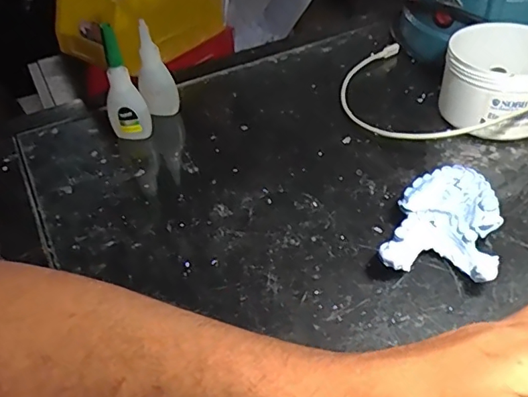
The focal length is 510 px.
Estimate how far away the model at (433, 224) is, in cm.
33.6
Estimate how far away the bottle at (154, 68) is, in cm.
45.3
